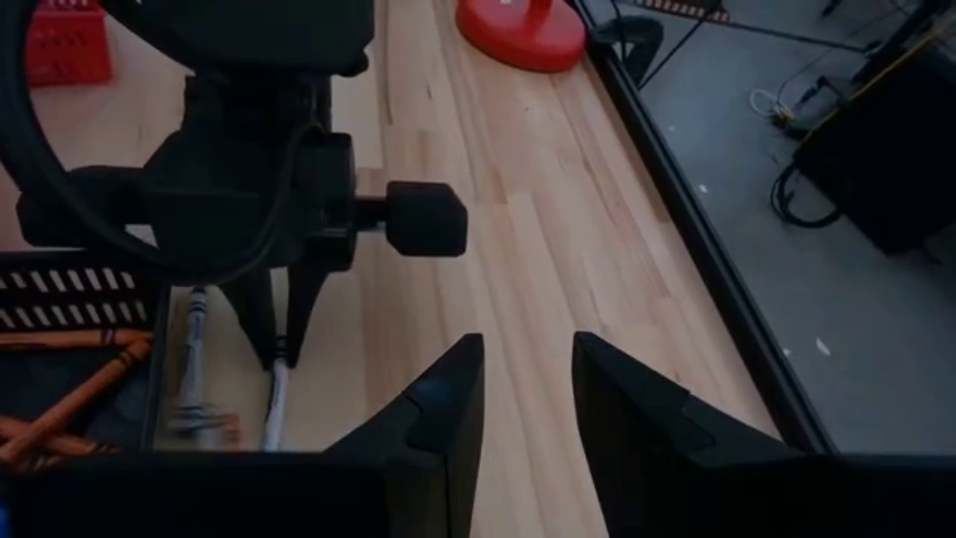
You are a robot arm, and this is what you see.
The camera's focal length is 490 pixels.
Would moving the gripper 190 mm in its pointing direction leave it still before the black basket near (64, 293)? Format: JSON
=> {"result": false}
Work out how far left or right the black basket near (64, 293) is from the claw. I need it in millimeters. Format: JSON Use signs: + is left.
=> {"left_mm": 211}
